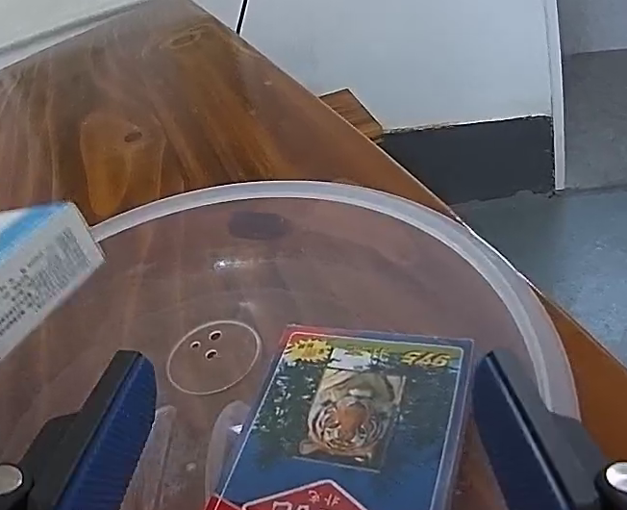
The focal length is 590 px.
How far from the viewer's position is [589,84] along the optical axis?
1.814 meters

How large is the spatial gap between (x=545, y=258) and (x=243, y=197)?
1.187m

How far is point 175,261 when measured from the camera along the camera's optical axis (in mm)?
246

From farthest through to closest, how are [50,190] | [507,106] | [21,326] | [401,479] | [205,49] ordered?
[507,106], [205,49], [50,190], [21,326], [401,479]

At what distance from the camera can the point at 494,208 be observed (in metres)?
1.463

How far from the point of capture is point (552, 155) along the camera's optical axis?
4.499 feet

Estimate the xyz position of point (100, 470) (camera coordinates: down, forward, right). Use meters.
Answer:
(0.034, 0.086, -0.033)

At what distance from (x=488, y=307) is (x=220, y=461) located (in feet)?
0.315

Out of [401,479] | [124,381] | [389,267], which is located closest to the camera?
[124,381]

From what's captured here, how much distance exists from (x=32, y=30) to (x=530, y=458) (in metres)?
1.553

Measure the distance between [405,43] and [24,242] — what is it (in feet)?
3.925

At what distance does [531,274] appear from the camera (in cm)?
125.9

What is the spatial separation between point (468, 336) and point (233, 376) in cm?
8.4

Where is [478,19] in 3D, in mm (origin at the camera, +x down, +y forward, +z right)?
(-501, 1172, 357)

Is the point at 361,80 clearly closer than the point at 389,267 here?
No

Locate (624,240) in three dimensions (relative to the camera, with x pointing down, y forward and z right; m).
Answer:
(-0.024, 1.251, 0.725)

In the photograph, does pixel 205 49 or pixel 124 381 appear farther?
pixel 205 49

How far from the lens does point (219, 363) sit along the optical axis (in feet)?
0.707

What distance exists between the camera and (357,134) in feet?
1.074

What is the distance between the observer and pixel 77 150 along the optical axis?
0.417m

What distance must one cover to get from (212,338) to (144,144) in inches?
8.32

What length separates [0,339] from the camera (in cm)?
15.2

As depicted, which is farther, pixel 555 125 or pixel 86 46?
pixel 555 125
